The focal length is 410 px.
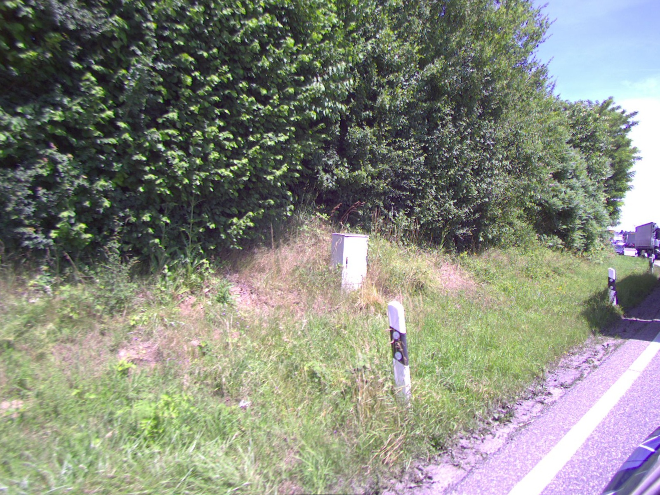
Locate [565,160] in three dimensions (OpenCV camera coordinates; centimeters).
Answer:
(1108, -395, 1940)

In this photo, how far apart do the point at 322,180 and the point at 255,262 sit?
2.67 metres

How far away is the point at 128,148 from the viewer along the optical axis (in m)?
4.54

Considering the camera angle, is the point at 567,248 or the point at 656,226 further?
the point at 656,226

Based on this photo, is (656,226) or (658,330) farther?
(656,226)

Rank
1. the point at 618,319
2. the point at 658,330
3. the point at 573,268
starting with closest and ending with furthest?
the point at 658,330, the point at 618,319, the point at 573,268

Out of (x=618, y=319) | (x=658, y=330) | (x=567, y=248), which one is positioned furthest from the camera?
(x=567, y=248)

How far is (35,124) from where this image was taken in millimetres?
4049

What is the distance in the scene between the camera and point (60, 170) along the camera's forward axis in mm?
4199

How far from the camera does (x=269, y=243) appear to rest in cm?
740

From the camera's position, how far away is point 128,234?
505 cm

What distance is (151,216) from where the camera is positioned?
16.7 ft

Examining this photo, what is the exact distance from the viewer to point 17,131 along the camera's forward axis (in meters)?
4.12

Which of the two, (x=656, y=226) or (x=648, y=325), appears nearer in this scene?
(x=648, y=325)

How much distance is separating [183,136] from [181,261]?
62.0 inches

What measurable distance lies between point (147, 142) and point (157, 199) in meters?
0.73

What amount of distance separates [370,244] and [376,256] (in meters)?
1.48

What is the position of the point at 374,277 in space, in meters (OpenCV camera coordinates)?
(0.83, 0.53, 7.60)

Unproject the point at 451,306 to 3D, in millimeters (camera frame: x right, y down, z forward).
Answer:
(2023, 952, 6893)

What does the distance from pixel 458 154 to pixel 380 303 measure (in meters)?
5.50

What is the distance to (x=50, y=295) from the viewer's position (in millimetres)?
4195

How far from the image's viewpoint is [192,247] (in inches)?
220

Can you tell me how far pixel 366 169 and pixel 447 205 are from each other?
9.69 ft
